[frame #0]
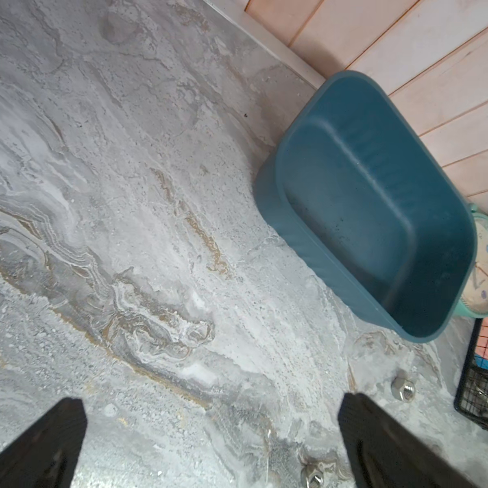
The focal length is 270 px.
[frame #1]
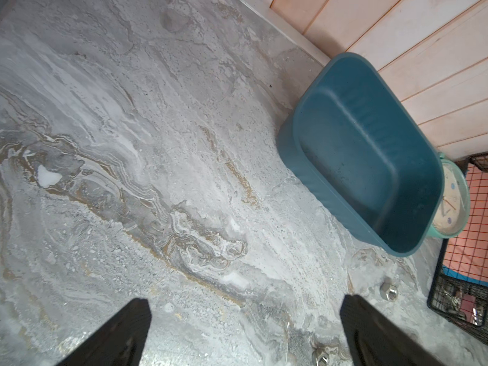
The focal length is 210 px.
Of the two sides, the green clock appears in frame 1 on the right.
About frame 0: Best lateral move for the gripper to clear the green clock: left.
